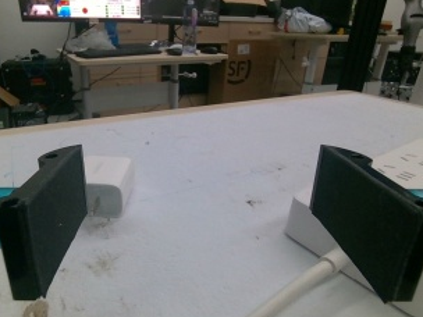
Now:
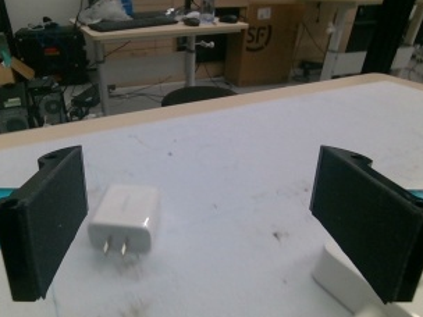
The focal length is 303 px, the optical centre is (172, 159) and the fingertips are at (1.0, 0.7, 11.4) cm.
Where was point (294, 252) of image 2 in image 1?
[267, 215]
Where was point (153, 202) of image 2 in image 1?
[127, 168]
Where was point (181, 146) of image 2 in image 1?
[159, 137]
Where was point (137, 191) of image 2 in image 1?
[111, 159]
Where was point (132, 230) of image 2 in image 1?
[103, 187]
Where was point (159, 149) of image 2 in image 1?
[136, 139]
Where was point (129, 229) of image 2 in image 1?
[100, 186]
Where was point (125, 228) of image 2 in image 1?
[96, 186]
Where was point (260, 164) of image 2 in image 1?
[236, 150]
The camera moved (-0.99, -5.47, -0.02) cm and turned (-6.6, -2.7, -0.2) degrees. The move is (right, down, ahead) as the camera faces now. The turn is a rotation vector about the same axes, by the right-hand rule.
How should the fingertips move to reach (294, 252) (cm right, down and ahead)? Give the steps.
In image 1: (267, 215)
Lens distortion: small
Without the rotation = (267, 215) rotated by (6.6, 2.7, 0.2) degrees = (281, 180)
Disparity in y = 180 − 252 = -72 px
Pixels from centre = 180 − 159 = 21 px
Depth = (focal length × move down − pixels from centre × move ahead) ÷ disparity = (303 × (-5.47) − 21 × (-0.02)) ÷ (-72) = (-1657.41 − (-0.42)) ÷ (-72) = -1656.99 ÷ (-72) = 23.0 cm
Right of the camera = (x − centre x) × depth ÷ focal length = (294 − 172) × 23.0 ÷ 303 = 9.3 cm
Down from the camera = (y − centre y) × depth ÷ focal length = (252 − 159) × 23.0 ÷ 303 = 7.1 cm
Offset = (right, down, depth) − fingertips = (9.3, 7.1, 23.0) − (1.0, 0.7, 11.4) = (8.3, 6.4, 11.6) cm
Between the fingers? no
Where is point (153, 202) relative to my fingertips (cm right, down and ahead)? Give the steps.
In image 1: (127, 168)
Lens distortion: small
Without the rotation = (127, 168) rotated by (6.6, 2.7, 0.2) degrees = (141, 133)
Disparity in y = 133 − 202 = -69 px
Pixels from centre = 133 − 159 = -26 px
Depth = (focal length × move down − pixels from centre × move ahead) ÷ disparity = (303 × (-5.47) − (-26) × (-0.02)) ÷ (-69) = (-1657.41 − 0.52) ÷ (-69) = -1657.93 ÷ (-69) = 24.0 cm
Right of the camera = (x − centre x) × depth ÷ focal length = (153 − 172) × 24.0 ÷ 303 = -1.5 cm
Down from the camera = (y − centre y) × depth ÷ focal length = (202 − 159) × 24.0 ÷ 303 = 3.4 cm
Offset = (right, down, depth) − fingertips = (-1.5, 3.4, 24.0) − (1.0, 0.7, 11.4) = (-2.5, 2.7, 12.6) cm
Between the fingers? no
